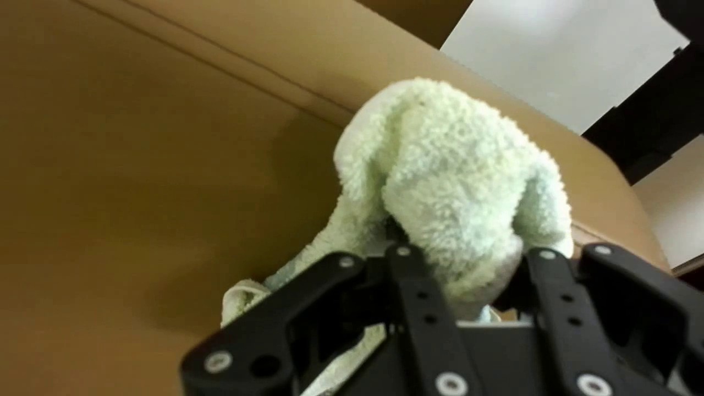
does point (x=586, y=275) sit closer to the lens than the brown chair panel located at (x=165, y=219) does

Yep

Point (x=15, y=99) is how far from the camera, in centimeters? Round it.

15 centimeters

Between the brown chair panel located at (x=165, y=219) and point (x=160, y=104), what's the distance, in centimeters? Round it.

5 centimeters

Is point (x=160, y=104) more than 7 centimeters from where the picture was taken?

Yep

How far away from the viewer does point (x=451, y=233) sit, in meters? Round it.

0.12 meters

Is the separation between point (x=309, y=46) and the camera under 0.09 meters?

Nope

